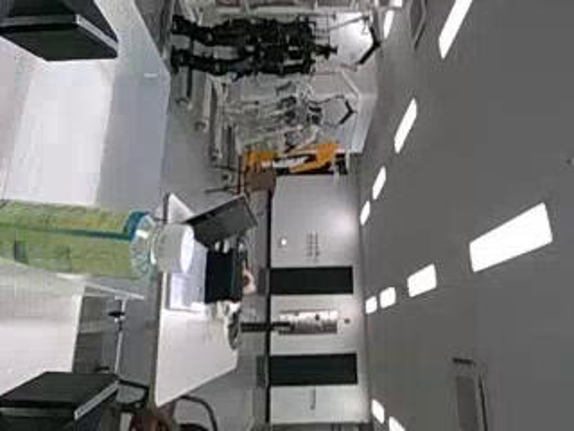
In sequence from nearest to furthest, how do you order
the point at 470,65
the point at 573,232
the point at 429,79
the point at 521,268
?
1. the point at 573,232
2. the point at 521,268
3. the point at 470,65
4. the point at 429,79

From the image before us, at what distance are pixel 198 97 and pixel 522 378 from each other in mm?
3805

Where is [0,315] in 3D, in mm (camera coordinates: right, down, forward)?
(-275, 96, 395)

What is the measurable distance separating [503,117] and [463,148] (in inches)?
31.99

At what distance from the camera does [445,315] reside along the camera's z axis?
4.423 m

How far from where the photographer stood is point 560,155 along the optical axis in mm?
2323

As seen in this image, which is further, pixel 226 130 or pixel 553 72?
pixel 226 130

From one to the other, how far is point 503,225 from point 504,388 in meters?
1.342

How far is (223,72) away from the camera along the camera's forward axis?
333.7cm

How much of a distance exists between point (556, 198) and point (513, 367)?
1.404m

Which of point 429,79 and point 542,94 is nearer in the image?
point 542,94

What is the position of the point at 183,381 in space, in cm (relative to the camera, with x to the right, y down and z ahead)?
(-33.0, 53.7, 128.2)

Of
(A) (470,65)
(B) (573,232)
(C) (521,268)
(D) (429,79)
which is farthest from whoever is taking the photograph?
(D) (429,79)

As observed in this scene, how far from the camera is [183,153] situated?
12.358 ft

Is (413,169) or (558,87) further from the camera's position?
(413,169)

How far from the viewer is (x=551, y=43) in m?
2.410

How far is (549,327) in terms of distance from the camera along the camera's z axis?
2458 millimetres

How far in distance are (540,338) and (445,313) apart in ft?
6.177

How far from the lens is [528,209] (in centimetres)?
269.9

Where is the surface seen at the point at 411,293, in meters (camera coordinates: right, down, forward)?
(1.890, 1.180, 5.764)

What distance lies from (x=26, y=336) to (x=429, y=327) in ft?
17.093

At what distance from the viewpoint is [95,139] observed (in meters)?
0.546

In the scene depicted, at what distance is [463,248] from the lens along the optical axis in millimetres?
3889
